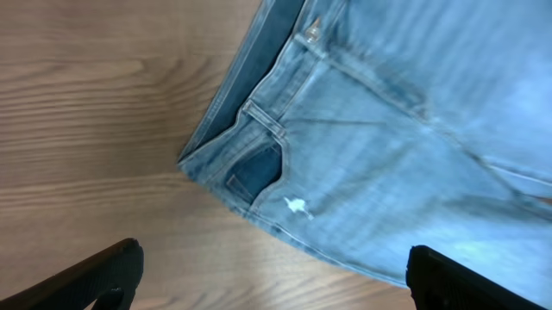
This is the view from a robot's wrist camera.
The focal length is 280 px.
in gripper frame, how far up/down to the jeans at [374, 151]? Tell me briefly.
The gripper should go 7.5 cm down.
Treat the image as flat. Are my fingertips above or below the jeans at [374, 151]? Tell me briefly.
The fingertips appear below the jeans at [374, 151] in the image.
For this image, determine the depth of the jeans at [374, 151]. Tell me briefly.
Roughly 34.3 cm.
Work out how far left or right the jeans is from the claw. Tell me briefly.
12.0 cm right or so.
